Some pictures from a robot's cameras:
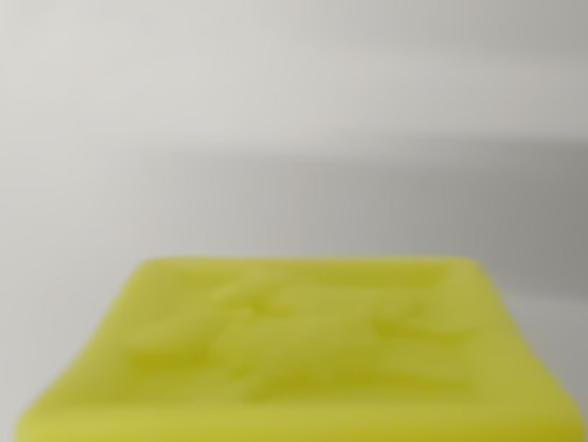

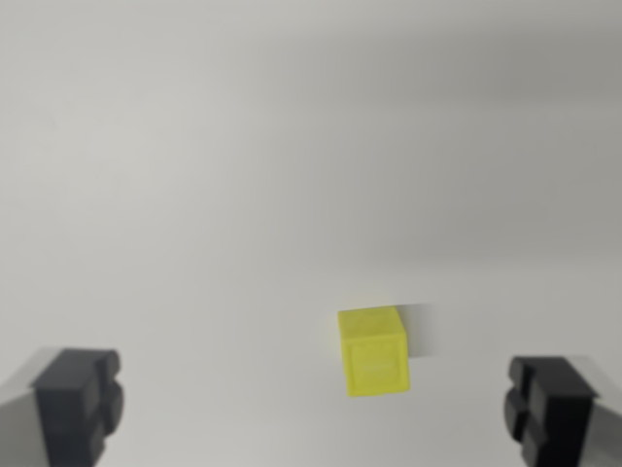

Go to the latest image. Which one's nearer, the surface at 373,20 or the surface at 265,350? the surface at 373,20
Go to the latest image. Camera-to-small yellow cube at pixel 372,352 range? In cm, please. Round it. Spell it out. forty-two centimetres
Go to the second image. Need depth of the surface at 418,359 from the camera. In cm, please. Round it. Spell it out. forty-seven centimetres
